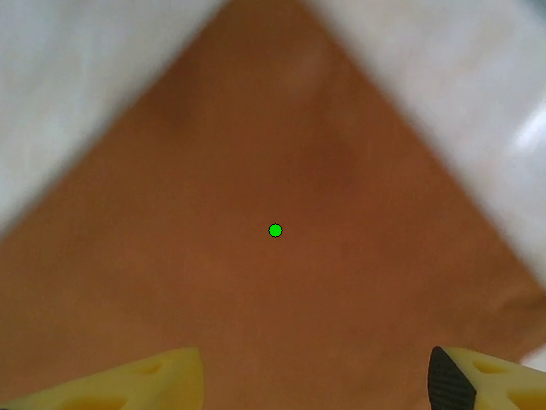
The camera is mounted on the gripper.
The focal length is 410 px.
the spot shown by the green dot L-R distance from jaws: 16 millimetres left
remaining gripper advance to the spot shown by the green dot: 67 millimetres
